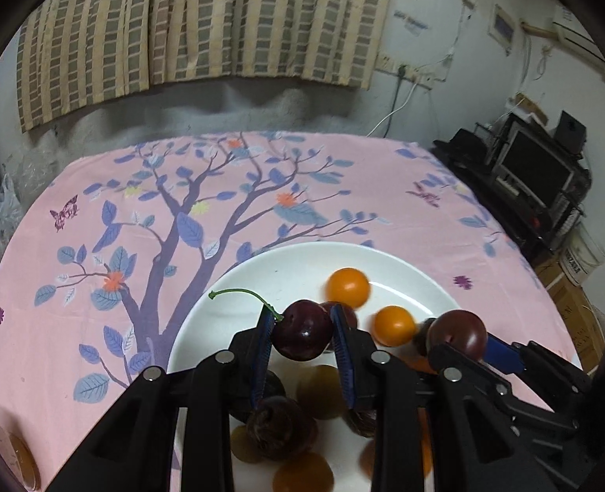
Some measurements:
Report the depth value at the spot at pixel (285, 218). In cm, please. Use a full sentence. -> The z-distance from the camera to the spot at pixel (285, 218) is 28.5 cm.
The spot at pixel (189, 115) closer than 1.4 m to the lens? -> Yes.
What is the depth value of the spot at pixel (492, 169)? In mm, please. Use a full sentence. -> The distance between the lens and the spot at pixel (492, 169) is 1087 mm.
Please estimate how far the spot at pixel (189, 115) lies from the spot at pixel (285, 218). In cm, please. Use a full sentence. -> Taking depth into account, the spot at pixel (189, 115) and the spot at pixel (285, 218) are 76.2 cm apart.
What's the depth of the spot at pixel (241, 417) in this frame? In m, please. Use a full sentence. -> The spot at pixel (241, 417) has a depth from the camera of 0.118 m.
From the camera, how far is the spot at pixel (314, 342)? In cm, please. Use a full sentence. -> Relative to the camera, the spot at pixel (314, 342) sits at a depth of 10.2 cm.
